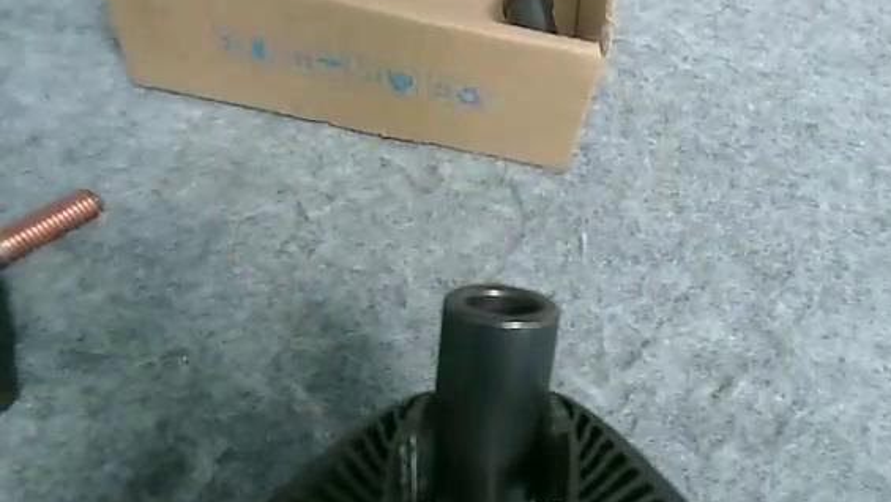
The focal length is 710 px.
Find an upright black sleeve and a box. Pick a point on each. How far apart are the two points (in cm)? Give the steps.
Upright black sleeve: pixel (497, 374), depth ~ 11.5 cm
Box: pixel (365, 57), depth ~ 21.9 cm
Gap in the image plane ~ 9.5 cm
Depth gap = 21.9 - 11.5 = 10.4 cm
Distance = sqrt(gap in the image plane**2 + depth gap**2) = sqrt(9.5**2 + 10.4**2) = 14.1 cm
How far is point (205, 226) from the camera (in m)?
0.214
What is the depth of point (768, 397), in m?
0.212
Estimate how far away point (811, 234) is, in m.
0.253
